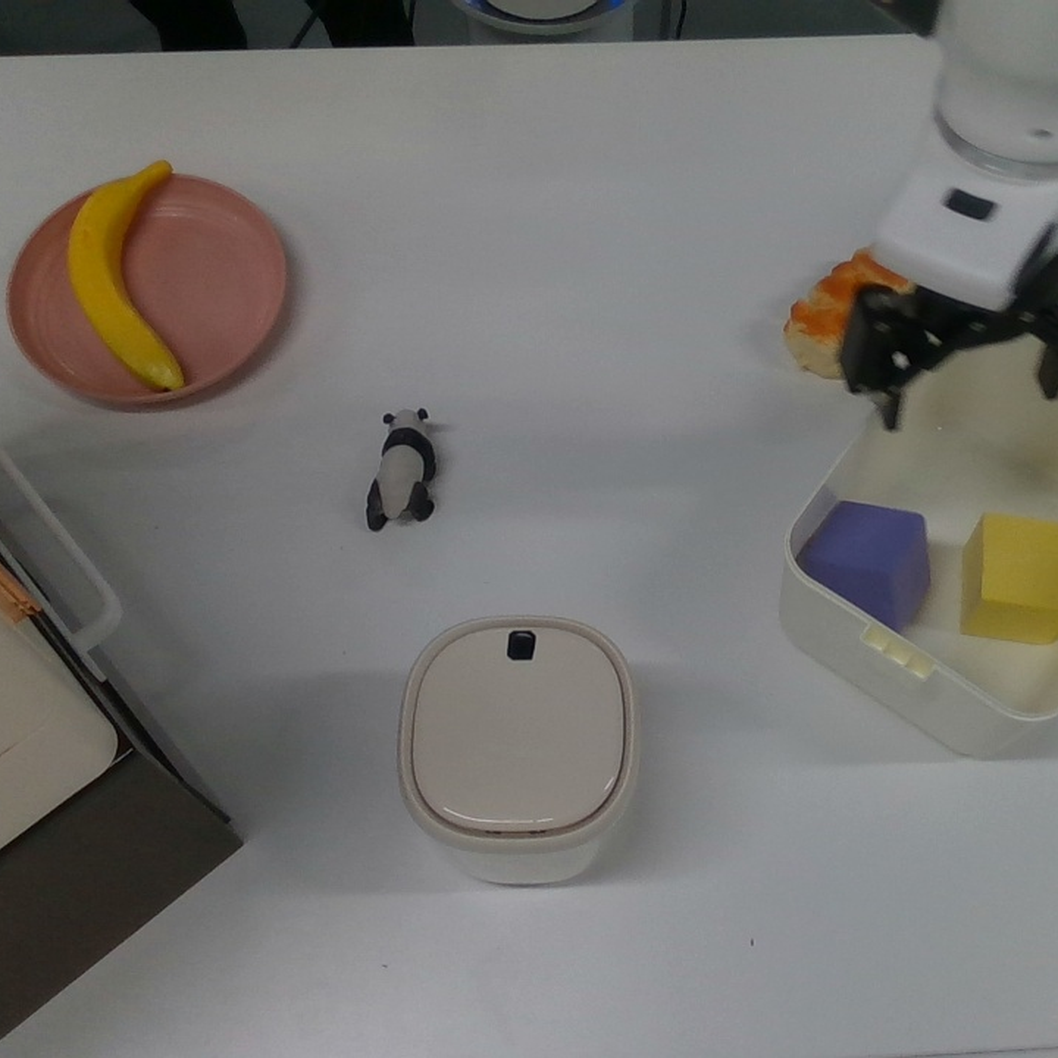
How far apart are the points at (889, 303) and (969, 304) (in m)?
0.04
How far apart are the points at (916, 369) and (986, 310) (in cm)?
6.9
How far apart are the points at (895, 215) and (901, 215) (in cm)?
0.3
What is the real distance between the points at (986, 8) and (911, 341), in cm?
21.8
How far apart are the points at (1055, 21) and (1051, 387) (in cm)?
28.5
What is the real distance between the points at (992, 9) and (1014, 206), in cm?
8.4
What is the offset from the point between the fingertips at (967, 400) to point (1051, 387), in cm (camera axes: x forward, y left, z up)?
-1.1, -4.4, 0.6
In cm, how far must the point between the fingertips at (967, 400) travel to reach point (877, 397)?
6.2
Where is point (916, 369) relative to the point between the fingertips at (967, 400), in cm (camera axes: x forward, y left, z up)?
-5.6, 4.1, 1.1
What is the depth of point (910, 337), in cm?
69.3
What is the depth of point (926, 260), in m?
0.55
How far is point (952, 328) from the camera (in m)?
0.67
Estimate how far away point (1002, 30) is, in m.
0.50
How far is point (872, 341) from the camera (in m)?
0.67
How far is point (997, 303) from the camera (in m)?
0.55
